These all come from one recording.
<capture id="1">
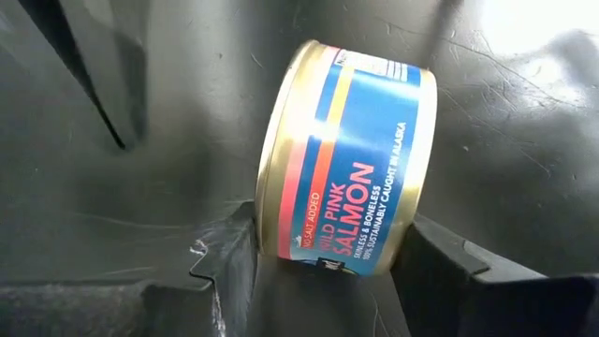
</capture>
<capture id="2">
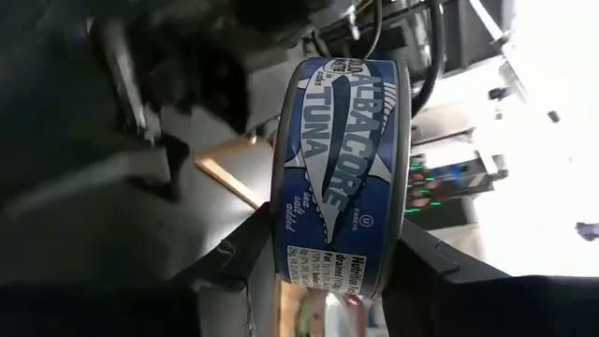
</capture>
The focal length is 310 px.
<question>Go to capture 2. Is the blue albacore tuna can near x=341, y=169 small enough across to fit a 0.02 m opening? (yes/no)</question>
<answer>no</answer>
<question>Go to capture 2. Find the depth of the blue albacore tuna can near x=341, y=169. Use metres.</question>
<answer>0.079 m</answer>
